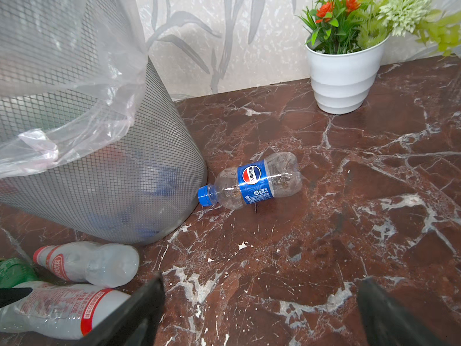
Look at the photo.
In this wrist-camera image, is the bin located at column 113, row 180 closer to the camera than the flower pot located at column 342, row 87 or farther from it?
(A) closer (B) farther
A

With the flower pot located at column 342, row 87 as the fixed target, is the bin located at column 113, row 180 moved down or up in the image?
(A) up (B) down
A

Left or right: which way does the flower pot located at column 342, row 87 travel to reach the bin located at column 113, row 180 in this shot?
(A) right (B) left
B

